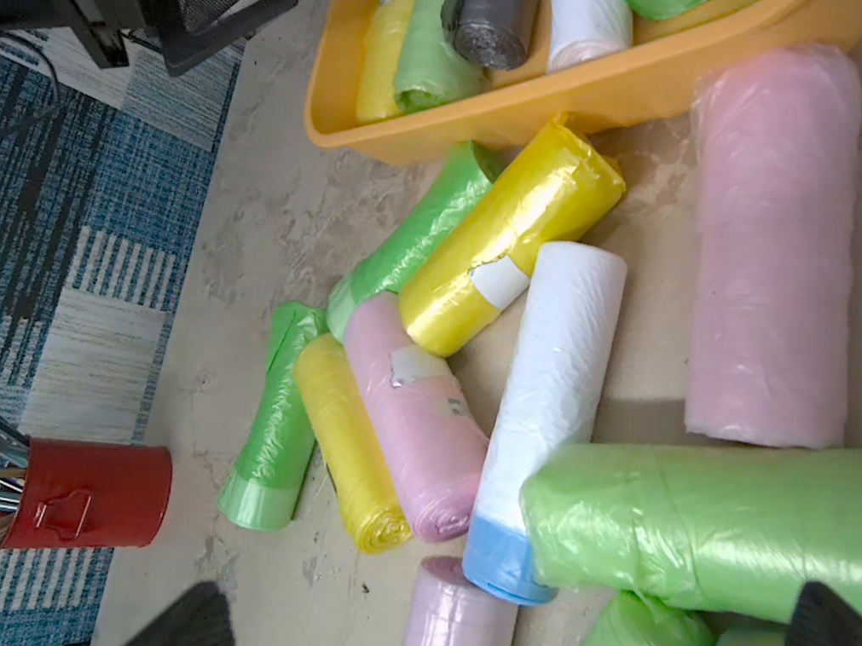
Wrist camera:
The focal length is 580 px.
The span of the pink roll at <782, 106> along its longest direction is 13.0 cm.
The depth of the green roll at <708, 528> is 18.5 cm.
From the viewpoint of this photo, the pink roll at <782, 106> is 20.5 cm away.
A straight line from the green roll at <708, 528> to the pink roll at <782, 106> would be 13.9 cm long.
